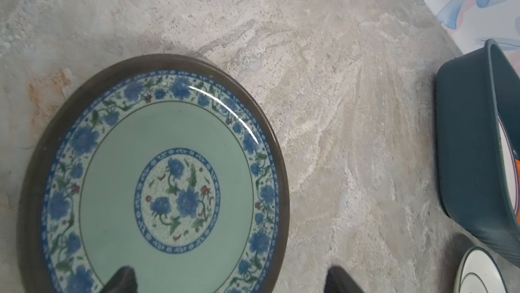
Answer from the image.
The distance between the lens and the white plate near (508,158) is 469 millimeters.
